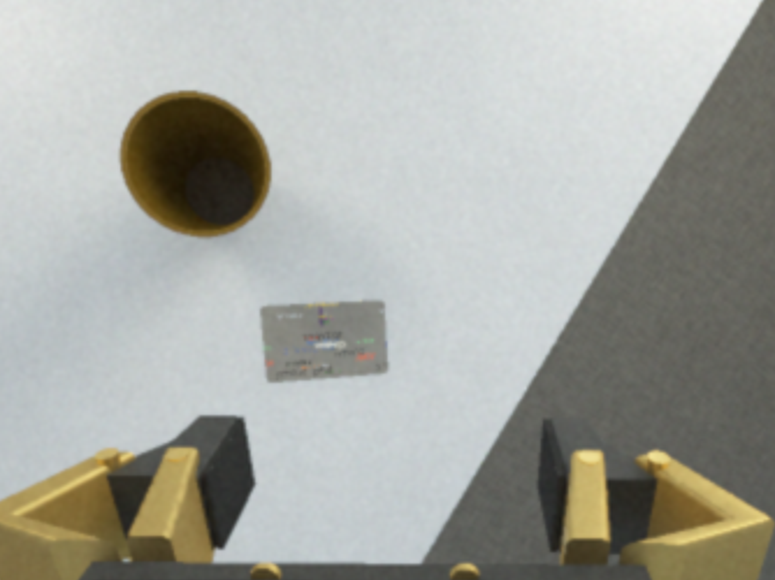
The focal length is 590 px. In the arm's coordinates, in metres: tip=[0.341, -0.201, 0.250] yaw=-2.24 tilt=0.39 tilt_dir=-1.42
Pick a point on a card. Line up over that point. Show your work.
Card: at (323, 339)
Going straight down, the gripper lands at: (325, 336)
Gap right in the picture ~ -0.001 m
Gap up in the picture ~ -0.003 m
Picture right, in the arm's axes = (cos(yaw), sin(yaw)) = (cos(-2.24), sin(-2.24)) = (-0.620, -0.784)
Picture up, in the arm's axes = (-sin(yaw), cos(yaw)) = (0.784, -0.620)
Move = gap right * picture right + gap up * picture up = -0.001 * (-0.620, -0.784) + (-0.003) * (0.784, -0.620) = (-0.002, 0.003) m
Goal = tip + move = (0.341, -0.201) + (-0.002, 0.003) = (0.339, -0.198) m
Length of the move = sqrt((-0.002)**2 + 0.003**2) = 0.004 m
Lined up before moving (within 0.02 m)? 0.004 < 0.02, so yes
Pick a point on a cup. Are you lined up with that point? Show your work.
Cup: at (196, 163)
Going straight down, the gripper lands at: (325, 336)
Gap right in the picture ~ -0.077 m
Gap up in the picture ~ 0.111 m
Picture right, in the arm's axes = (cos(yaw), sin(yaw)) = (cos(-2.24), sin(-2.24)) = (-0.620, -0.784)
Picture up, in the arm's axes = (-sin(yaw), cos(yaw)) = (0.784, -0.620)
Move = gap right * picture right + gap up * picture up = -0.077 * (-0.620, -0.784) + 0.111 * (0.784, -0.620) = (0.135, -0.008) m
Goal = tip + move = (0.341, -0.201) + (0.135, -0.008) = (0.476, -0.209) m
Length of the move = sqrt(0.135**2 + (-0.008)**2) = 0.135 m
Lined up (within 0.02 m)? 0.135 >= 0.02, so no
